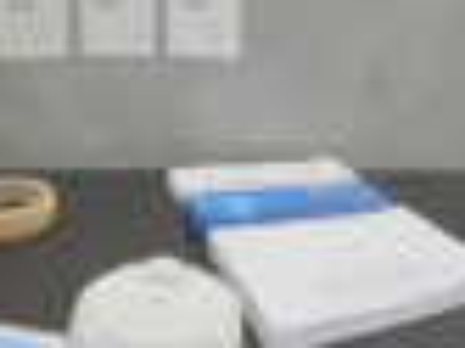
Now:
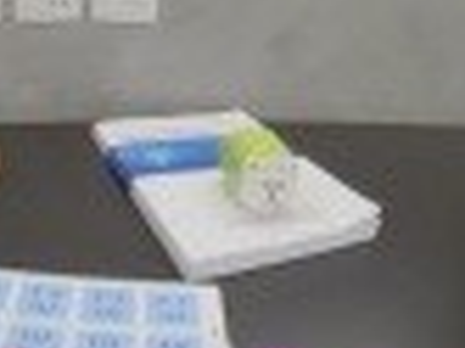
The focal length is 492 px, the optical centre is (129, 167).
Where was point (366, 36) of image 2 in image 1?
[461, 73]
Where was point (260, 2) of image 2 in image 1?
[349, 36]
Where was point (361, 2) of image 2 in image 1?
[454, 35]
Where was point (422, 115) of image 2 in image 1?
out of view
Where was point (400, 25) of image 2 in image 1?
out of view
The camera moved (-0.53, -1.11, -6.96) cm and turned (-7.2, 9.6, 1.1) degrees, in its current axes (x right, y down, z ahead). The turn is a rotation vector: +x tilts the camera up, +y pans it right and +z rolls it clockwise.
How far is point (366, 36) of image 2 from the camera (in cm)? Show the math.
Same point in image 1: (461, 73)
Lens distortion: too large to triangulate
Depth by eye ≈ 68.4 cm
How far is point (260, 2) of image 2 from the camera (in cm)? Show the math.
Same point in image 1: (349, 36)
Lens distortion: too large to triangulate
Depth by eye ≈ 64.3 cm
